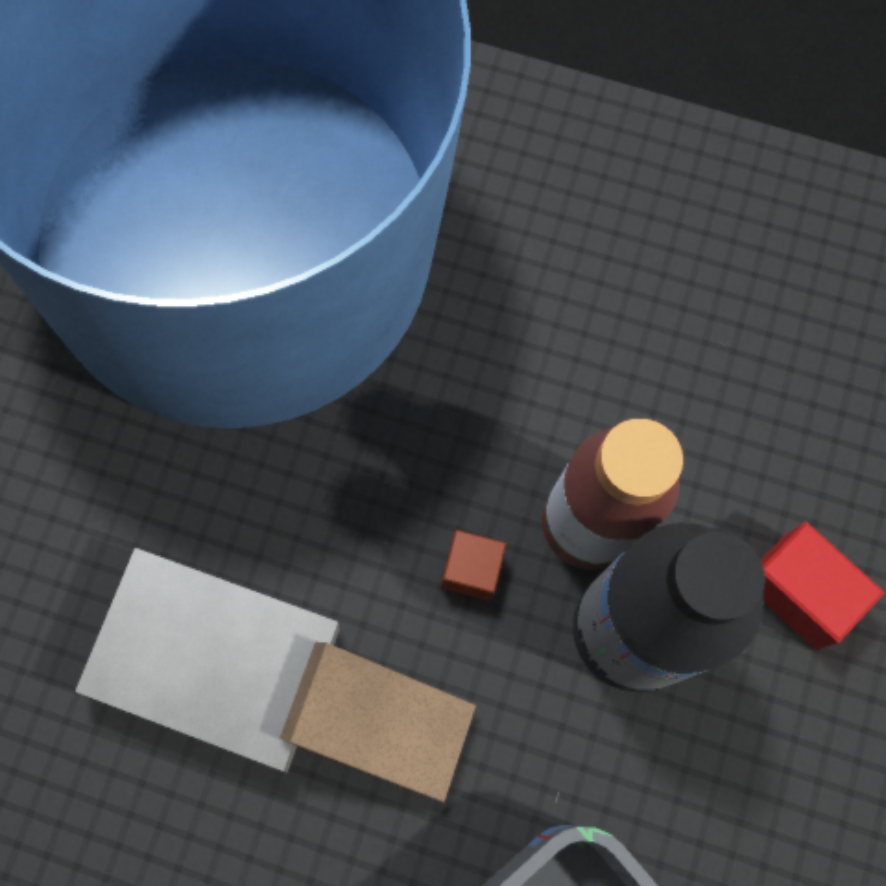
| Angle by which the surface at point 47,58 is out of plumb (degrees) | 2 |
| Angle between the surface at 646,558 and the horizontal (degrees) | 63 |
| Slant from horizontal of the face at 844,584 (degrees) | 0 |
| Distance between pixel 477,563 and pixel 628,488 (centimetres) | 10.2 |
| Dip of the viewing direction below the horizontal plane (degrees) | 74 |
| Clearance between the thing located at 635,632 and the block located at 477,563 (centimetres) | 3.8 |
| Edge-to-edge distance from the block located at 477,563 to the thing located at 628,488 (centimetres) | 2.1 |
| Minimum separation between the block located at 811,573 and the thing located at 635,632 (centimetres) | 2.5 |
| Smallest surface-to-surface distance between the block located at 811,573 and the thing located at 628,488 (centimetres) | 4.9 |
